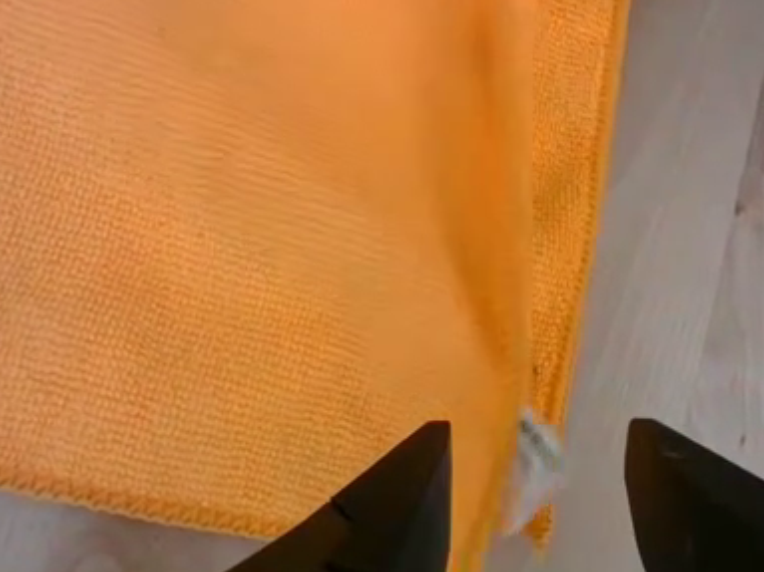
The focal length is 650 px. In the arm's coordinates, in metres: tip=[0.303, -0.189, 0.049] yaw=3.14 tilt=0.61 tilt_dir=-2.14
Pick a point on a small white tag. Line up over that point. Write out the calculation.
Small white tag: pixel (527, 457)
Spot straight below the gripper: (439, 451)
Gap right in the image ≈ 0.022 m
Gap up in the image ≈ -0.002 m
Image right, in the arm's axes = (cos(yaw), sin(yaw)) = (cos(3.14), sin(3.14)) = (-1.000, 0.002)
Image up, in the arm's axes = (-sin(yaw), cos(yaw)) = (-0.002, -1.000)
Move = gap right × image right + gap up × image up = 0.022 × (-1.000, 0.002) + (-0.002) × (-0.002, -1.000) = (-0.022, 0.002) m
New position = tip + move = (0.303, -0.189) + (-0.022, 0.002) = (0.281, -0.187) m
Distance to move = √((-0.022)² + 0.002²) = 0.022 m
Lined up before moving (within 0.02 m)? 0.022 ≥ 0.02, so no
